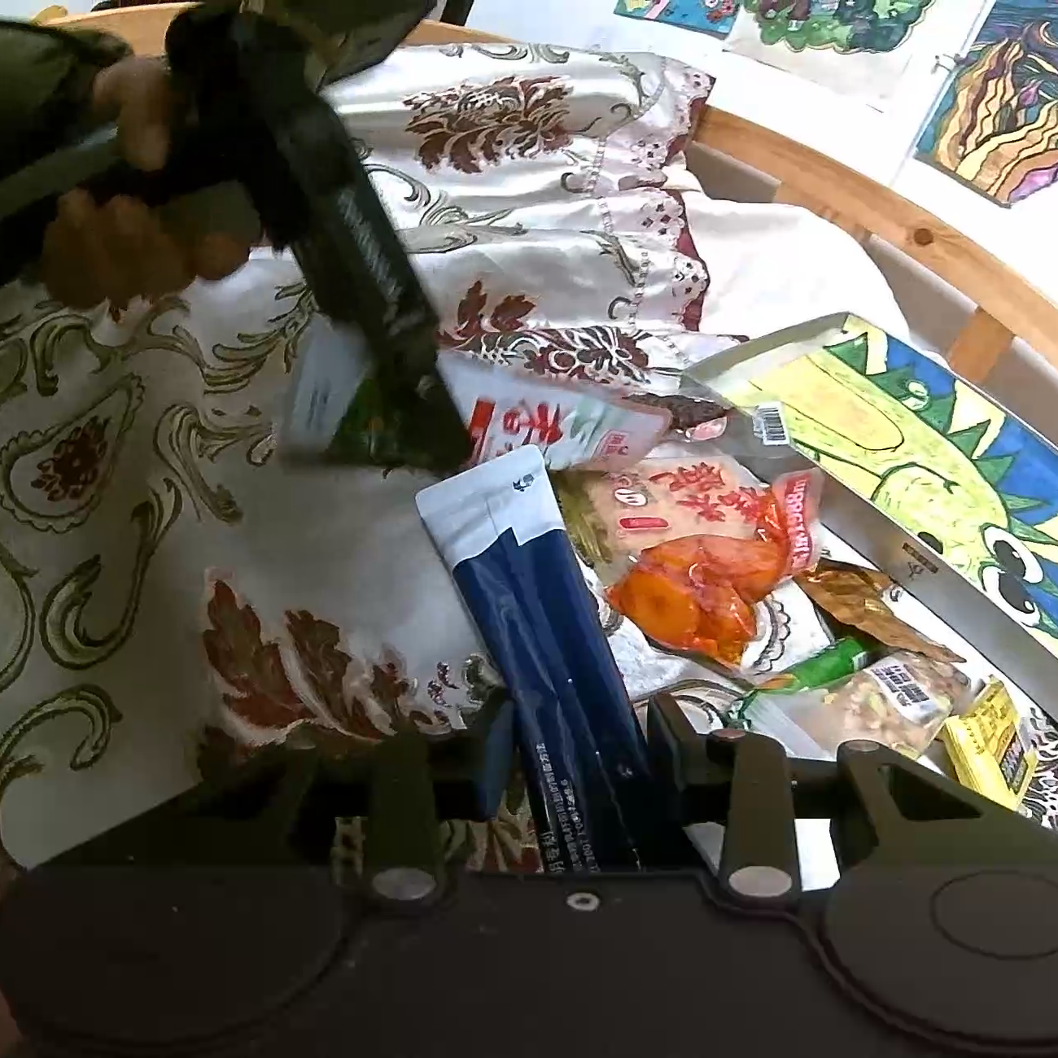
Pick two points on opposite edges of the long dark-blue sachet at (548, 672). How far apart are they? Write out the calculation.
Real size ≈ 2.6 cm
Endpoints: (506, 688), (610, 650)
Apparent size = √((610 − 506)² + (688 − 650)²) = 111 px
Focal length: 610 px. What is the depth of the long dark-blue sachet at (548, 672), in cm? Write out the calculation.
Distance from the camera = focal length × real size ÷ apparent size = 610 × 2.6 ÷ 111 = 14.3 cm
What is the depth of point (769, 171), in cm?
56.2
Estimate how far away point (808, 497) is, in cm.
26.2
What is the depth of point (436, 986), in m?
0.042
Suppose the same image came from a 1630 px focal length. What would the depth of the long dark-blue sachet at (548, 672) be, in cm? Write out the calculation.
Distance from the camera = focal length × real size ÷ apparent size = 1630 × 2.6 ÷ 111 = 38.2 cm
